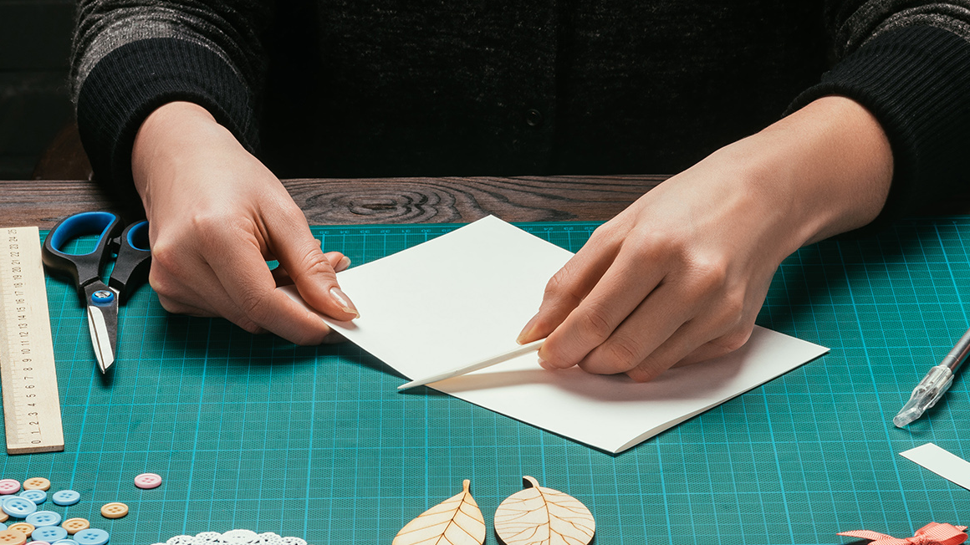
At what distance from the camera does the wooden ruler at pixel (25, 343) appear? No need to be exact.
71 centimetres.

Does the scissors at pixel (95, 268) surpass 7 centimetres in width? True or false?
False.

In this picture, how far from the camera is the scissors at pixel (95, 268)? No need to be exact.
76 centimetres.

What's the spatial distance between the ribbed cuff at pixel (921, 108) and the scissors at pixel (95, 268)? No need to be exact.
44 centimetres.

